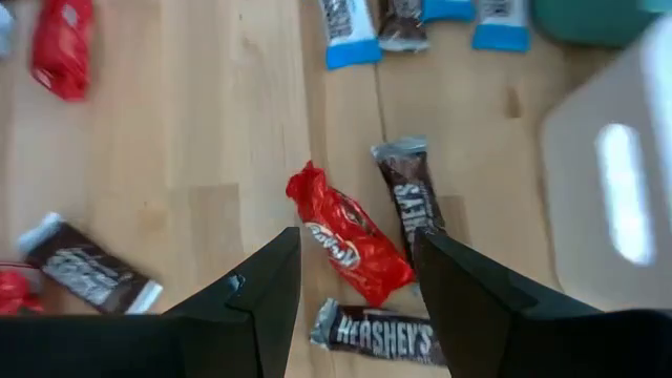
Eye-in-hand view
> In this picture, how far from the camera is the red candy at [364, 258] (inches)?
7 inches
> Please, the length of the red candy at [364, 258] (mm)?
79 millimeters
